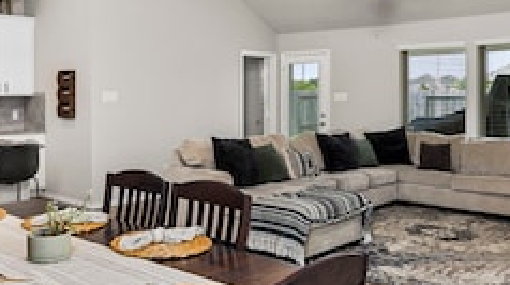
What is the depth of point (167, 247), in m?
2.182
